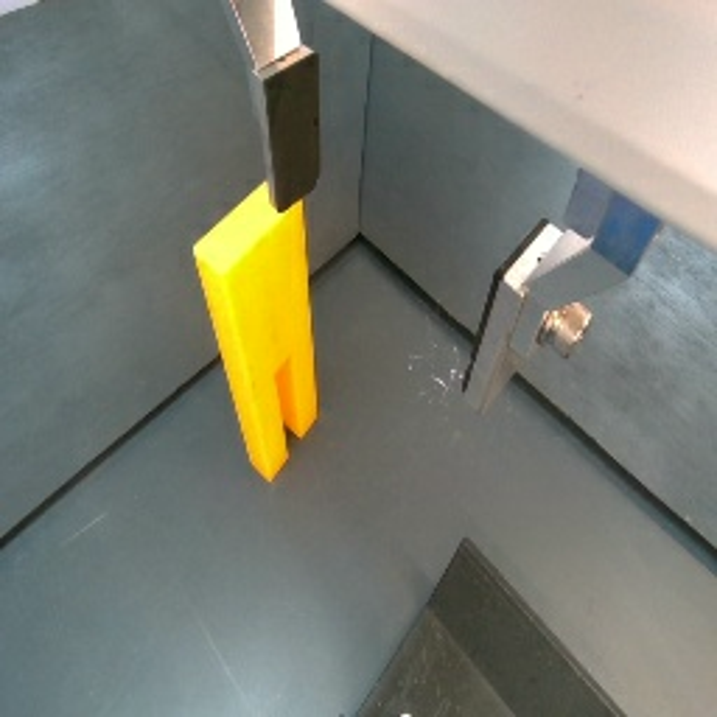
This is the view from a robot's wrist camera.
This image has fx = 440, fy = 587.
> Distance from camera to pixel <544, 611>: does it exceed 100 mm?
Yep.
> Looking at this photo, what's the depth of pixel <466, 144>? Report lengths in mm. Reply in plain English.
The camera is 362 mm from pixel <466, 144>.
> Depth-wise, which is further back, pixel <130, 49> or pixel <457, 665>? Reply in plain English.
Pixel <130, 49>, by depth.
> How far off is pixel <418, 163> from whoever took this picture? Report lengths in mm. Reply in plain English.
It's 383 mm away.
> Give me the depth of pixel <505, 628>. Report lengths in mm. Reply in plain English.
Estimated at 237 mm.
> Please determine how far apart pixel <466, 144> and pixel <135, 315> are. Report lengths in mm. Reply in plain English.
Best guess: 278 mm.
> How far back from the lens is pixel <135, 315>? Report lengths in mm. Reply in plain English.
313 mm from the camera.
